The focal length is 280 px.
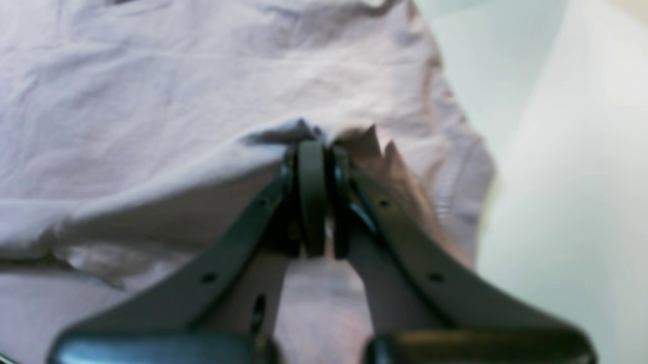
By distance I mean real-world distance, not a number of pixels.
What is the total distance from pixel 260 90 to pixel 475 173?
6.71 inches

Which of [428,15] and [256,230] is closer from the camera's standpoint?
[256,230]

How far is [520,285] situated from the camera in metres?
0.186

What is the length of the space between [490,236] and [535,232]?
0.034m

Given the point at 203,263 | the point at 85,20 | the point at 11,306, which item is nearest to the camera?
the point at 203,263

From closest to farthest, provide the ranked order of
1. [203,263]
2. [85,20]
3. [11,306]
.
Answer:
[203,263]
[11,306]
[85,20]

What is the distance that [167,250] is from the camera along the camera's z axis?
16.7 cm

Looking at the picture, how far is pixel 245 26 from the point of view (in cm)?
21.9

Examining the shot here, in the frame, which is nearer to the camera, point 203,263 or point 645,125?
point 203,263

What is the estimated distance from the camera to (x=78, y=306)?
16.8cm

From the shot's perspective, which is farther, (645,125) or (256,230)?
(645,125)

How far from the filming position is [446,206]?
7.58 inches

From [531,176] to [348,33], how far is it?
0.177 metres

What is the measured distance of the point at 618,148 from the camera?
210 mm

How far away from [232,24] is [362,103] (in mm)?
120

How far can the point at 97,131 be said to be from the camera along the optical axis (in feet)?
0.660

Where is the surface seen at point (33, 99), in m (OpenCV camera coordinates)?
(-0.213, -0.061, 0.199)

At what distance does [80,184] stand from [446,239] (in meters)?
0.256

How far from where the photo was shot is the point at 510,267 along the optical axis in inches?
7.41

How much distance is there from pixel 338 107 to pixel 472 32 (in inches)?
5.05

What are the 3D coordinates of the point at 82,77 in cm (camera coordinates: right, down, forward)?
(-18.2, -7.9, 20.6)

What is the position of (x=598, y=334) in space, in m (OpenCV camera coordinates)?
(0.184, 0.102, 0.183)

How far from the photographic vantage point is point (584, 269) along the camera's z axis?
0.627 feet
